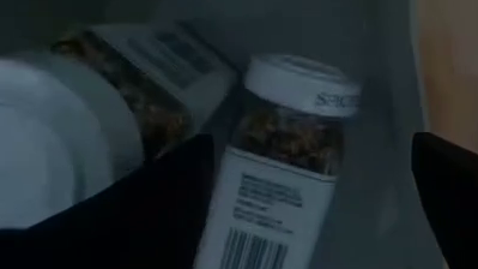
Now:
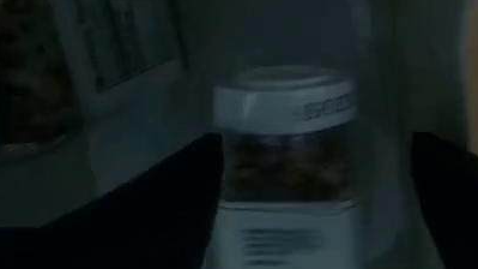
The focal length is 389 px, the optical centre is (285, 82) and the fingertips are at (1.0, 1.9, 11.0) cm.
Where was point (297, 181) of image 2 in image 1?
[294, 151]
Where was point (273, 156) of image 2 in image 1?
[281, 124]
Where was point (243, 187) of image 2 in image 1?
[251, 144]
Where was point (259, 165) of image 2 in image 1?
[267, 128]
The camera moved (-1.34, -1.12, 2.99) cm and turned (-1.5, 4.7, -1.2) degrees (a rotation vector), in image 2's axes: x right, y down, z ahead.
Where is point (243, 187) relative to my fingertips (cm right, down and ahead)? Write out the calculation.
In image 1: (251, 144)
Lens distortion: small
Corrected for the turn = (251, 144) rotated by (1.5, -4.7, 1.2) degrees = (218, 133)
Disparity in y = 133 − 187 = -54 px
Pixels from centre = 133 − 82 = 51 px
Depth = (focal length × move down − pixels from centre × move ahead) ÷ disparity = (389 × (-1.12) − 51 × 2.99) ÷ (-54) = (-435.68 − 152.49) ÷ (-54) = -588.17 ÷ (-54) = 10.9 cm
Right of the camera = (x − centre x) × depth ÷ focal length = (243 − 285) × 10.9 ÷ 389 = -1.2 cm
Down from the camera = (y − centre y) × depth ÷ focal length = (187 − 82) × 10.9 ÷ 389 = 2.9 cm
Offset = (right, down, depth) − fingertips = (-1.2, 2.9, 10.9) − (1.0, 1.9, 11.0) = (-2.2, 1.0, -0.1) cm
Between the fingers? maybe
